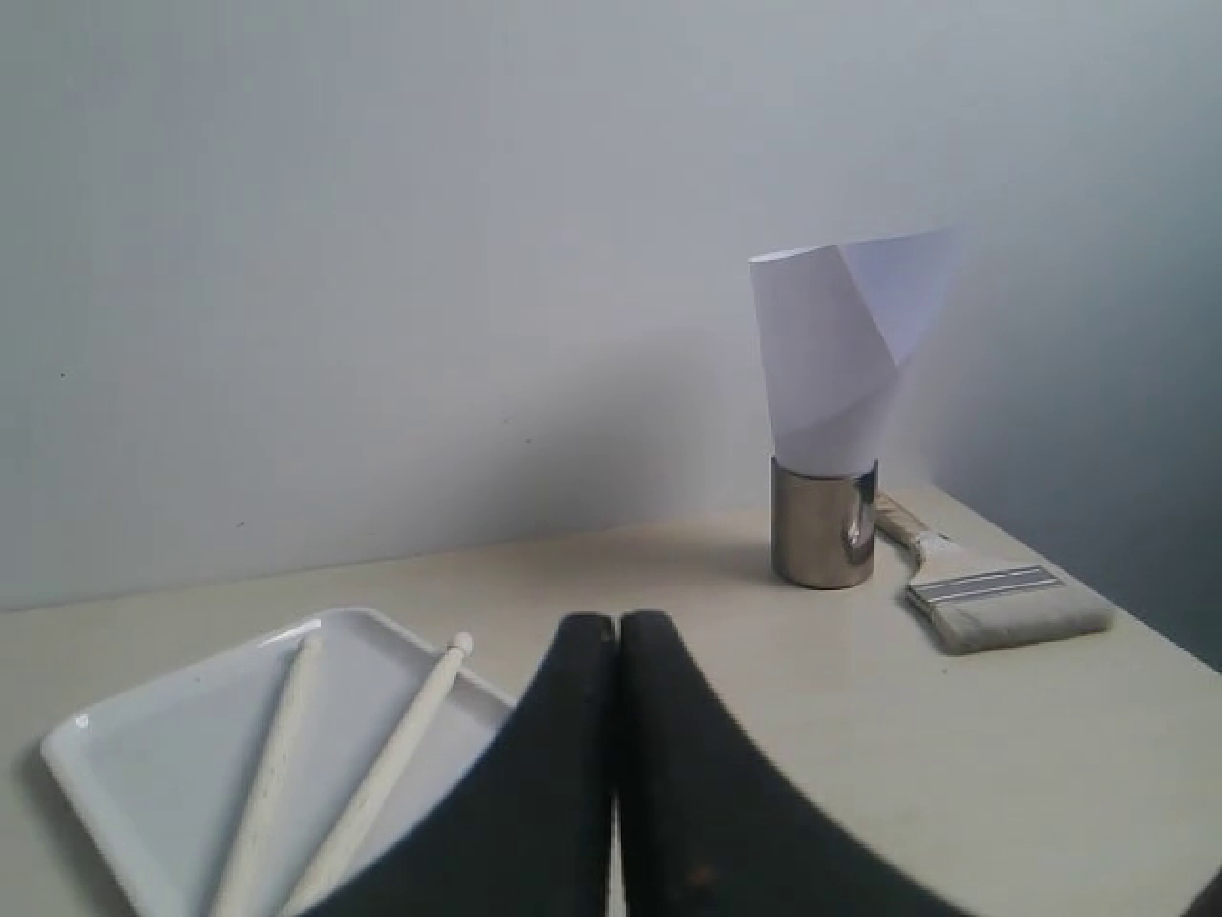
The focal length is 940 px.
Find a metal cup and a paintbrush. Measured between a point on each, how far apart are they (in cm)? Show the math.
Metal cup: at (825, 520), depth ≈ 60.6 cm
Paintbrush: at (984, 593), depth ≈ 58.3 cm
Gap in the image plane ≈ 10.1 cm
Depth gap = 60.6 - 58.3 = 2.3 cm
Straight-line distance = √(gap in the image plane² + depth gap²) = √(10.1² + 2.3²) = 10.4 cm
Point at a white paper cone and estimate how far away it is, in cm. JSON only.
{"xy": [841, 352], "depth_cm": 54.0}
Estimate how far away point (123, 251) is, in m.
0.59
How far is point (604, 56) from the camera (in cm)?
60.4
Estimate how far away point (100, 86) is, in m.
0.56
